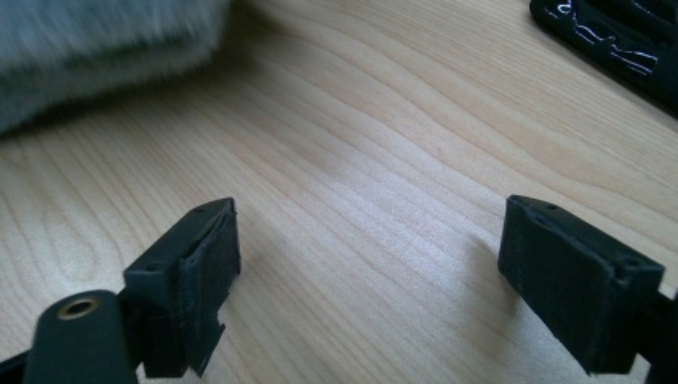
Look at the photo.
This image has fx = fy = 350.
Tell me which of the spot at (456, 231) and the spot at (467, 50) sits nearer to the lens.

spot at (456, 231)

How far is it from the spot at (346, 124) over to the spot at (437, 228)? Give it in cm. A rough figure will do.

5

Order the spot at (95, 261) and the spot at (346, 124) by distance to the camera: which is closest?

spot at (95, 261)

